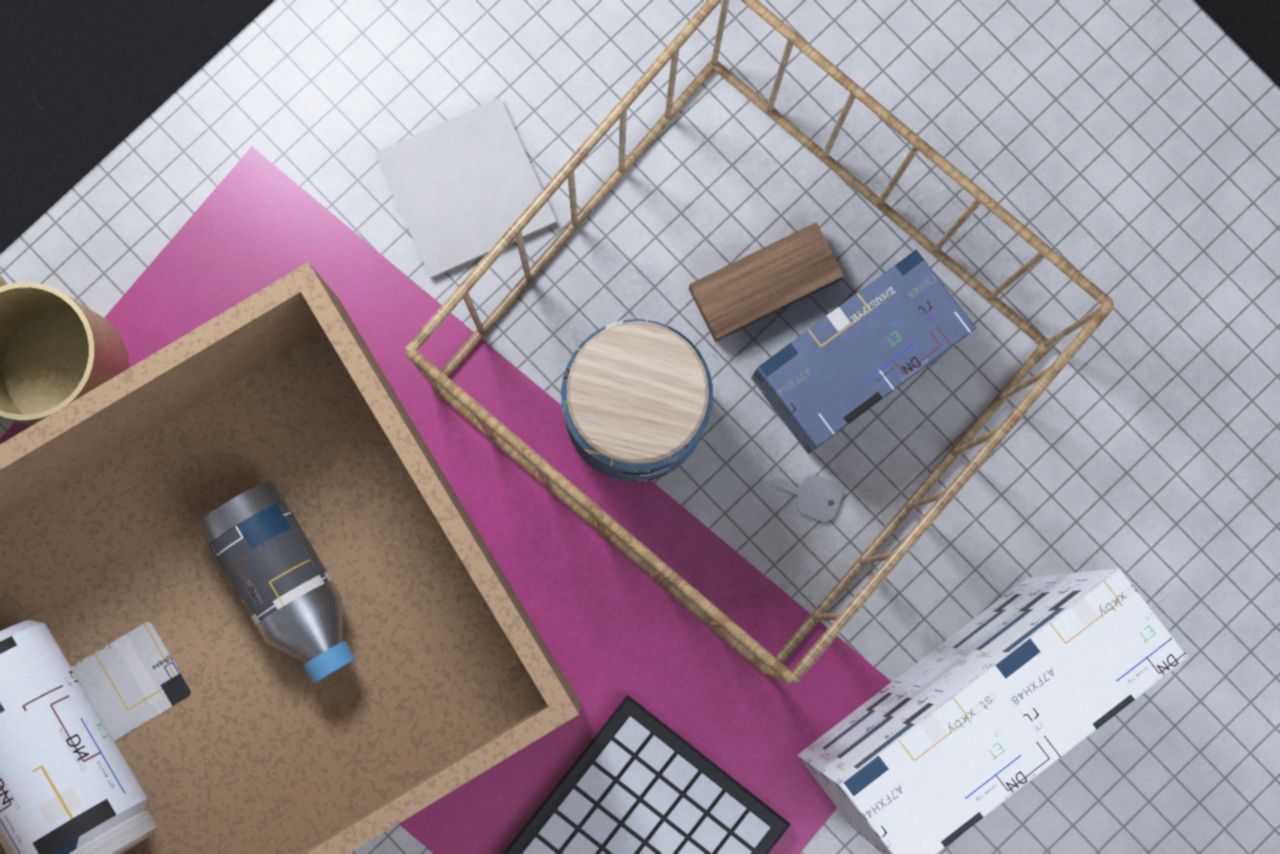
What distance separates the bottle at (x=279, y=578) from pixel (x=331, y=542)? 0.2 feet
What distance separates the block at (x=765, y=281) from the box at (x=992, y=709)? 1.3 feet
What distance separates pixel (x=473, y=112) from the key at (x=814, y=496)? 1.1 feet
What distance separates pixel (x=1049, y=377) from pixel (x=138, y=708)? 2.0 feet
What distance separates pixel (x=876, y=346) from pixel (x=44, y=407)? 1.7 feet
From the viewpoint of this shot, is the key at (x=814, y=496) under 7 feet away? Yes
